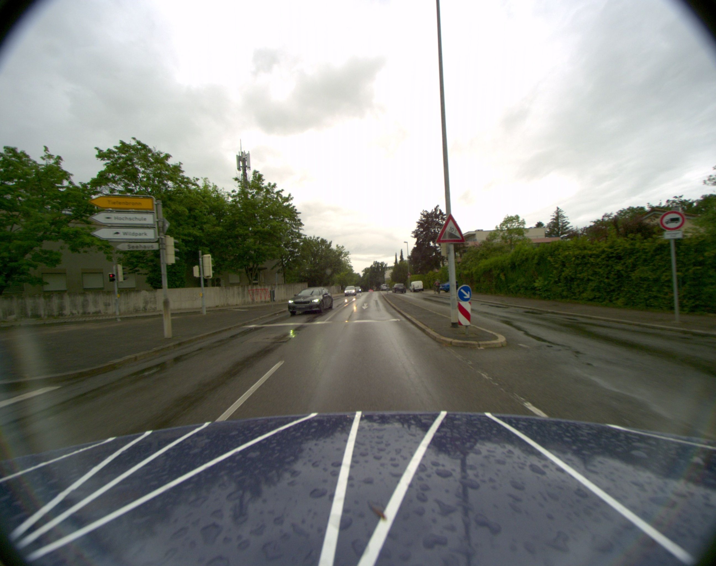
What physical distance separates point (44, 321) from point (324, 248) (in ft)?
136

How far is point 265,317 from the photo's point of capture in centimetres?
1328

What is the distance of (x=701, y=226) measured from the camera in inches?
354

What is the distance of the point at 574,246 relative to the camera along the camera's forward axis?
13044 millimetres

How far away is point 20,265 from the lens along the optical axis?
48.9 ft

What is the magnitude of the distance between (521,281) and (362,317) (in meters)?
11.7

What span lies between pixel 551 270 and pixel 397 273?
5551 cm

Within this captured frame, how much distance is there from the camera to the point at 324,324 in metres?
10.6

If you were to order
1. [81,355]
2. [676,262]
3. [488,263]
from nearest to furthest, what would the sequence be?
[81,355], [676,262], [488,263]

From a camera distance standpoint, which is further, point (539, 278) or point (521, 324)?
point (521, 324)

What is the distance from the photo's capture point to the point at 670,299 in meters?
8.93

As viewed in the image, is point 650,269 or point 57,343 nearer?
point 57,343

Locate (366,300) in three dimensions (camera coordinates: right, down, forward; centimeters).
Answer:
(72, 146, 2495)

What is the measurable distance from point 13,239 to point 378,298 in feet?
89.4

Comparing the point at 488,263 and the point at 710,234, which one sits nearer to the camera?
the point at 710,234

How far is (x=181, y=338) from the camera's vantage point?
8115 mm

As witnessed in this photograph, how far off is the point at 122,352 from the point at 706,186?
19.6 metres

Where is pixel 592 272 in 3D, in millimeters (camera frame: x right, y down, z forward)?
(10978, -645, 11865)

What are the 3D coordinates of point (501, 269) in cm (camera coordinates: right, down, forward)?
(1092, -123, 1938)

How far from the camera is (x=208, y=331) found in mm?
9280

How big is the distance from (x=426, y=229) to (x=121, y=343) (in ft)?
142

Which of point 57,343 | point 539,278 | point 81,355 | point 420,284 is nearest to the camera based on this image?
point 81,355

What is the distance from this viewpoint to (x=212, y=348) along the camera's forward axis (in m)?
7.44
